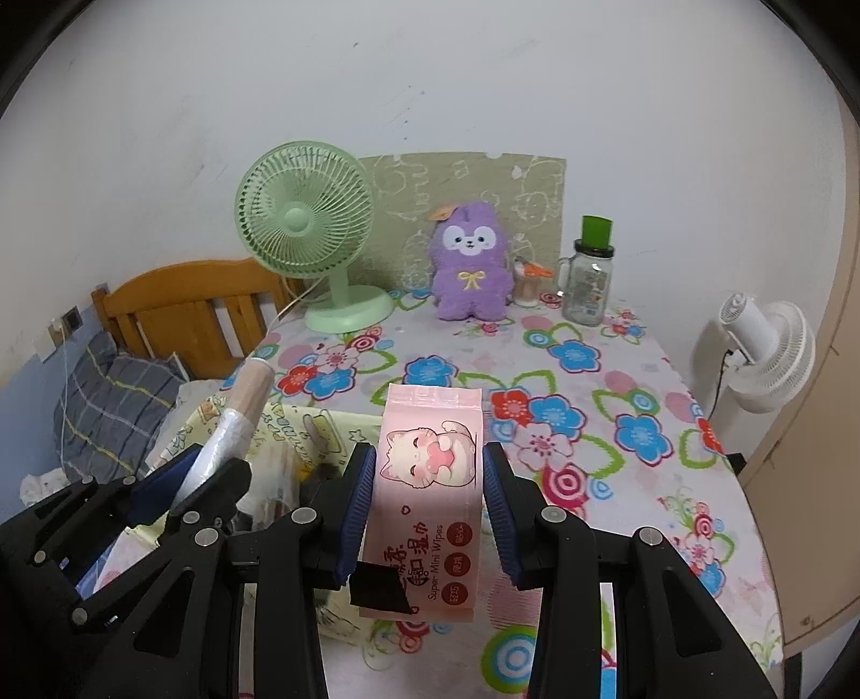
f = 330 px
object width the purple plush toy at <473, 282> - 12.2cm.
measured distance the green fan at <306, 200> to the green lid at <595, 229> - 43.6cm.
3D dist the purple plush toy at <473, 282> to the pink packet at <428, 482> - 45.9cm.
